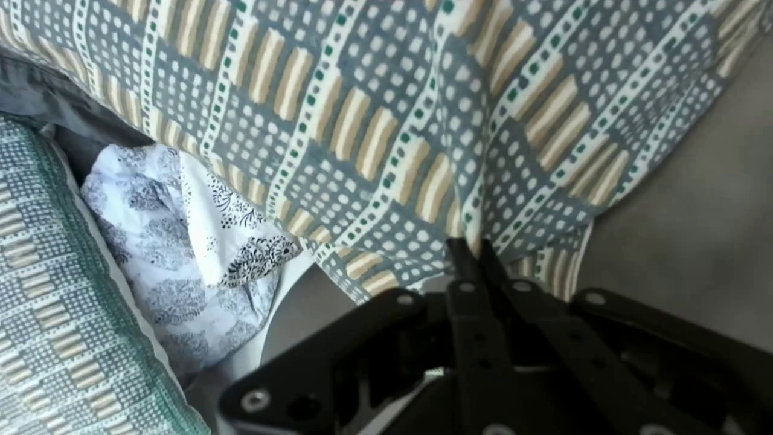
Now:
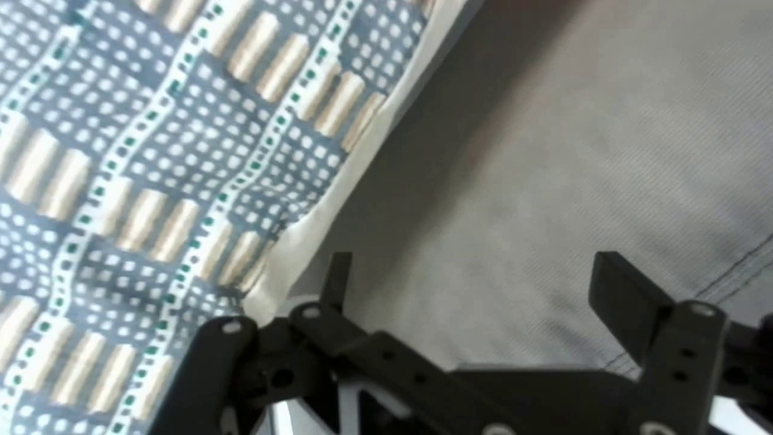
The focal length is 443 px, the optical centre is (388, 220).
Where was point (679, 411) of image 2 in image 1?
on the gripper
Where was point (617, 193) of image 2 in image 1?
hidden
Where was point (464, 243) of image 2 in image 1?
hidden
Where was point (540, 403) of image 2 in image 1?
on the gripper
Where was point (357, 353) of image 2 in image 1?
on the gripper
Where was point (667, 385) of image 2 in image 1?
on the gripper
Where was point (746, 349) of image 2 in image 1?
on the gripper
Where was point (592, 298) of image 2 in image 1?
on the gripper
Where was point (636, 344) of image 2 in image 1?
on the gripper
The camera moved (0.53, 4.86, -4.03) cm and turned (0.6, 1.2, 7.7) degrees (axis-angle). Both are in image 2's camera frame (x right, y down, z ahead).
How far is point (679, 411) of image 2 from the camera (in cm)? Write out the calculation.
Match in image 1: it moves with the camera, so can't triangulate
Estimated depth ≈ 7.4 cm
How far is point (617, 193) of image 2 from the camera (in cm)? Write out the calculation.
Match in image 1: hidden, so can't triangulate
Estimated depth ≈ 24.4 cm
